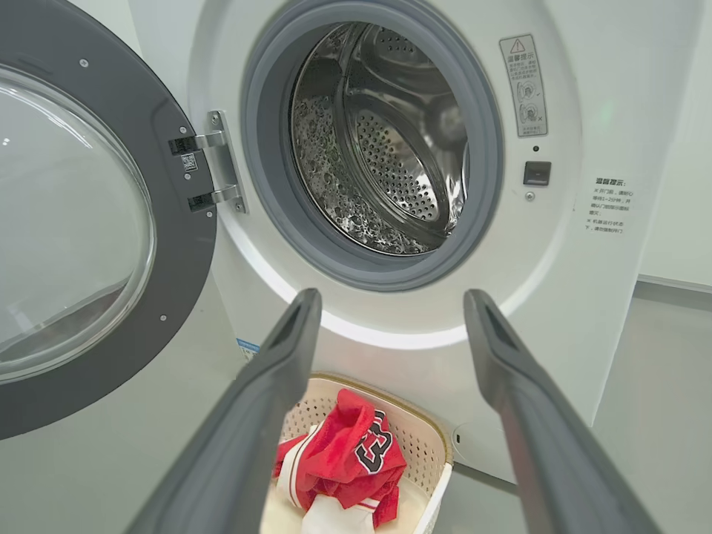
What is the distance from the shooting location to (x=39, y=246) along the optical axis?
0.31 m

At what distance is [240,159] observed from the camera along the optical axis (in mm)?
453

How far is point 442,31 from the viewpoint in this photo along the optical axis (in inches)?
10.71

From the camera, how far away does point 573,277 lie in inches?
11.65

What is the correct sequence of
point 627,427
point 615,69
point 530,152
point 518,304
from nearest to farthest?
point 615,69, point 530,152, point 518,304, point 627,427

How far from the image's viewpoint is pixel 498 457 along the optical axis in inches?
17.57

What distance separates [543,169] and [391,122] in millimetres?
451

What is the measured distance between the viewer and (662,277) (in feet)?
2.48

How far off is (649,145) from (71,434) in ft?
2.95

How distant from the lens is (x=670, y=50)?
0.20 m

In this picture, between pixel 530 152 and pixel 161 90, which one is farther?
pixel 161 90

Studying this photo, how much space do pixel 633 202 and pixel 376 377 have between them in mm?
352

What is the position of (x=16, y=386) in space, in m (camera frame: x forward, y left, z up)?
(0.343, 0.315, -0.110)

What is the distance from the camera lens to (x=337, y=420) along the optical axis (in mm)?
481

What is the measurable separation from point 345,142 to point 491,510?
645mm

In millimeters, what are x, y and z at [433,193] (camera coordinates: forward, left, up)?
(714, -152, 144)

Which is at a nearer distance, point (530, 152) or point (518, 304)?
point (530, 152)

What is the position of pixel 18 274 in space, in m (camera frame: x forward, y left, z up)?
(0.305, 0.276, -0.006)

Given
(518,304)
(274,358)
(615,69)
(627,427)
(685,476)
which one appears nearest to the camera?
(274,358)

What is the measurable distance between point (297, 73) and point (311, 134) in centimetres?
20.1

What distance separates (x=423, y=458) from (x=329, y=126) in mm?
560

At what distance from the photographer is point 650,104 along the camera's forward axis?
219mm

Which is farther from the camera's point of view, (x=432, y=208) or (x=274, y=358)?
(x=432, y=208)
